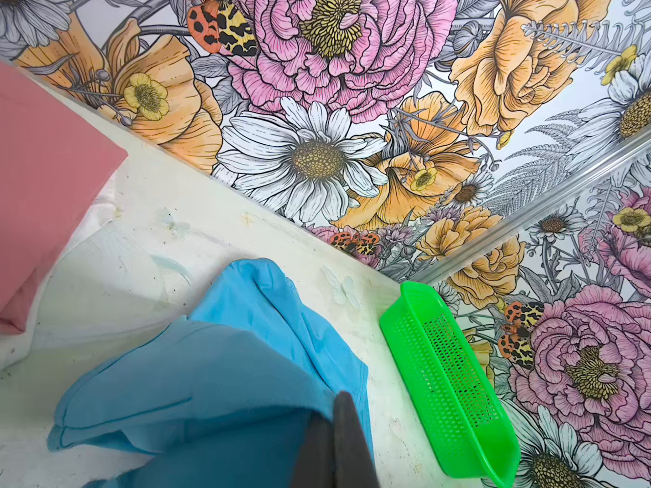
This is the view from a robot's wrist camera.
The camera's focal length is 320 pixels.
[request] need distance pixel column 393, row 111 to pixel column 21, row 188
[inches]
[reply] 20.0 in
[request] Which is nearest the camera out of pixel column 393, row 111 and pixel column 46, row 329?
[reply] pixel column 46, row 329
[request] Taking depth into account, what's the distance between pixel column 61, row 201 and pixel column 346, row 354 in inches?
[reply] 16.3 in
